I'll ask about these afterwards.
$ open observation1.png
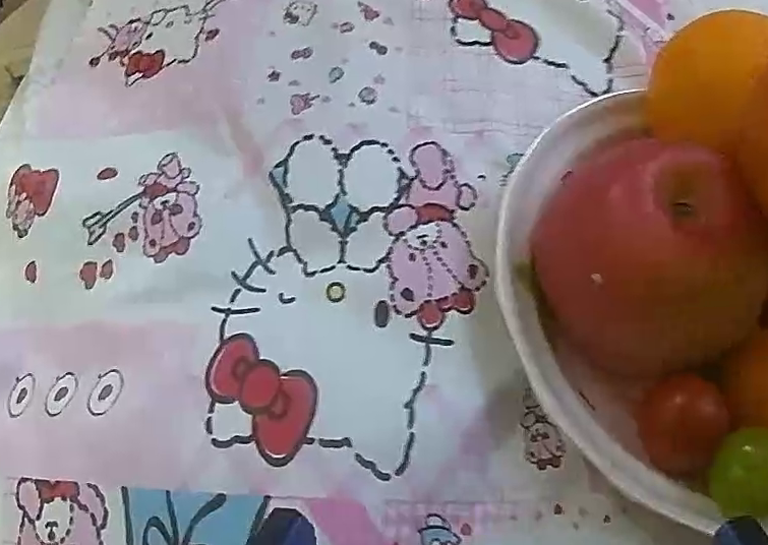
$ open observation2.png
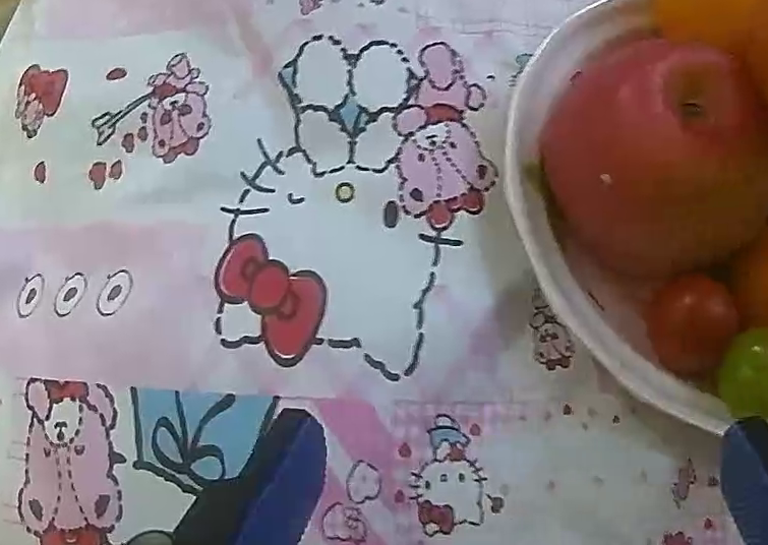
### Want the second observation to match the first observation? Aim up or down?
up

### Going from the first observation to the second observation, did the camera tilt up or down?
down

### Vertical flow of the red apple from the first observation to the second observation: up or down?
up

